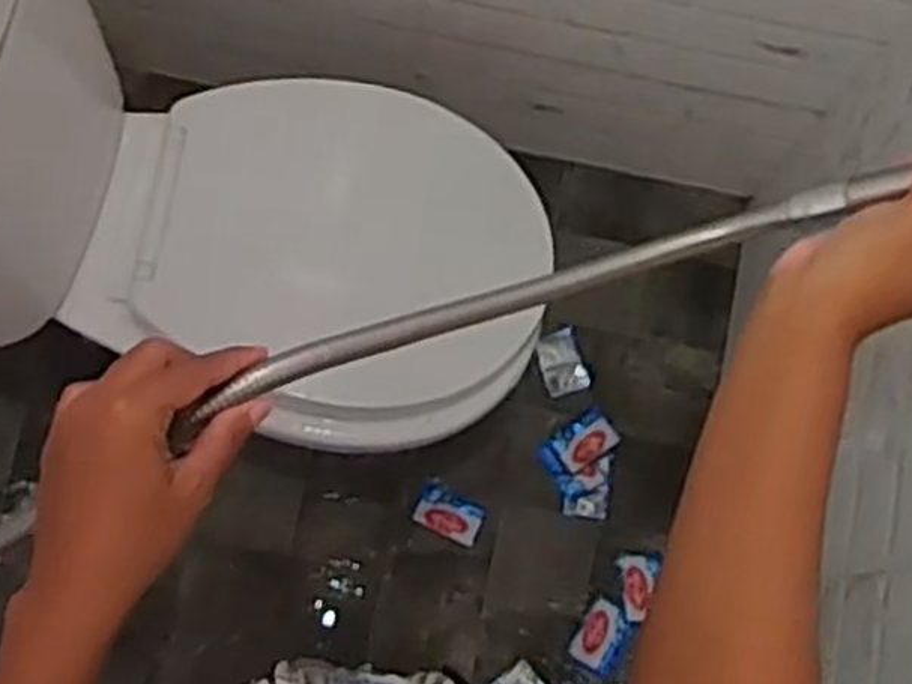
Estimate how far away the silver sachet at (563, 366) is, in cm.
156.1
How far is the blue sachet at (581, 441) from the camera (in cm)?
154.0
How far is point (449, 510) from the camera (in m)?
1.52
